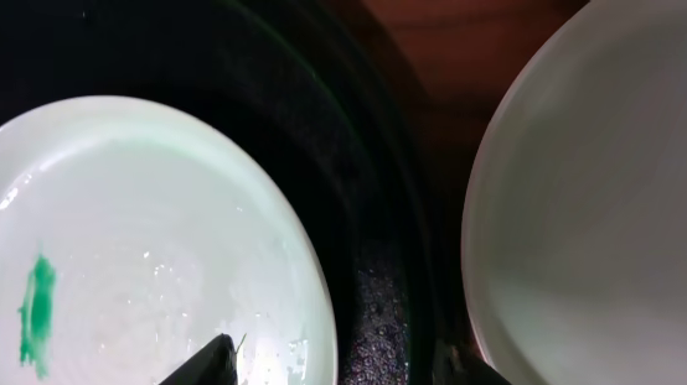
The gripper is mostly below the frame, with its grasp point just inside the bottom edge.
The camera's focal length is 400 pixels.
[request] My fingers vs the wet plate at (159,223): how far apart, left to right? Roughly is fine. Reply in plain English.
[reply] Estimate: 0.07 m to the left.
[request] How far forward is the wet plate at (159,223), measured from the fingertips along where the gripper points? Roughly is fine. Reply in plain English.
[reply] The wet plate at (159,223) is 0.08 m ahead.
